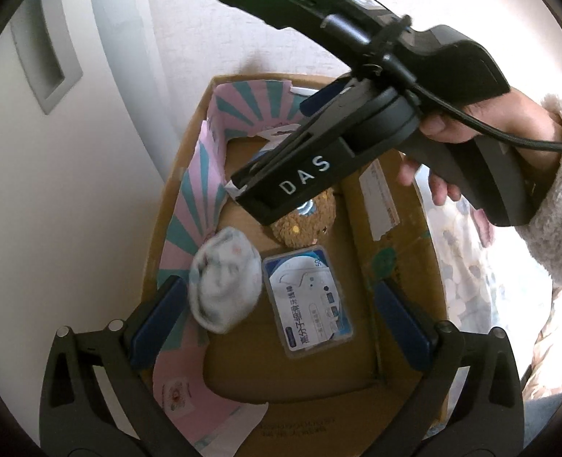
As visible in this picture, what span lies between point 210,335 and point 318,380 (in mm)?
102

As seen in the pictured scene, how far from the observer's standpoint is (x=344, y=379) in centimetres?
16.0

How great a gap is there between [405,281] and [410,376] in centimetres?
7.7

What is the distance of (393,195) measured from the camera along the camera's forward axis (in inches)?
5.90

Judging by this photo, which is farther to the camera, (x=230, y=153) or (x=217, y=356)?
(x=230, y=153)

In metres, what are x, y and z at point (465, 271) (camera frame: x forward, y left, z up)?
(0.211, -0.236, -0.058)

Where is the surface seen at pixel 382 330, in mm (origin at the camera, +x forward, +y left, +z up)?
(167, -89, -90)

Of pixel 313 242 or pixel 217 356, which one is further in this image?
pixel 313 242

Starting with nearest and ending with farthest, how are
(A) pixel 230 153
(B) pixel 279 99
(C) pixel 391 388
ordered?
1. (C) pixel 391 388
2. (B) pixel 279 99
3. (A) pixel 230 153

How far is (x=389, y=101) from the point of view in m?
0.063

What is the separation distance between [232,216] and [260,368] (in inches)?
5.77

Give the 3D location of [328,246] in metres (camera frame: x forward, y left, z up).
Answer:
(0.213, -0.045, -0.017)

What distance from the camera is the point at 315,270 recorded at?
19.3 cm

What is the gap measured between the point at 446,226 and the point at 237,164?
28.0cm

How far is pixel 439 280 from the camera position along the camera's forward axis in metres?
0.105

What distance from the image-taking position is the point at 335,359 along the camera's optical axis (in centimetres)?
16.8

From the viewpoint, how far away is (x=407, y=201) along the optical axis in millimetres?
135

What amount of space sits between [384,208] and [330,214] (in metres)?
0.062

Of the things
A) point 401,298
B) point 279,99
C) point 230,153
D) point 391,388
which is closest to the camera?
point 401,298

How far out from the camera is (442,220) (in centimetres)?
24.3

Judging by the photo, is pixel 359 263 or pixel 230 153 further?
pixel 230 153

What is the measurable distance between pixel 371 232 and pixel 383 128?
125 millimetres

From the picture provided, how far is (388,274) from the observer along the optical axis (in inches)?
6.21
